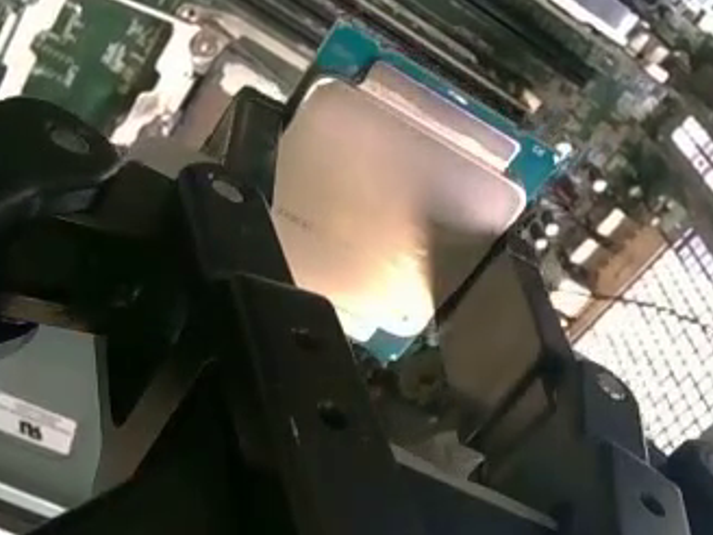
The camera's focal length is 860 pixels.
In this picture, how far from the camera is the spot at pixel (338, 188)? In mm, please. Just the number.
139
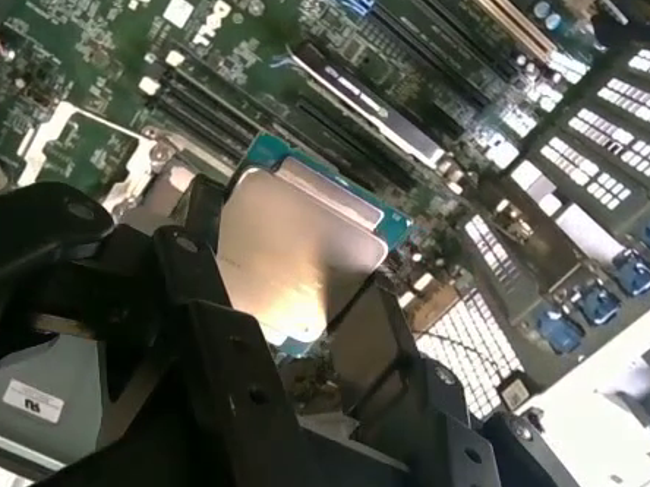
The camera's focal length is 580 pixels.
In this picture, how far from the camera is the spot at pixel (586, 158)? In mm, please. Just the number.
320
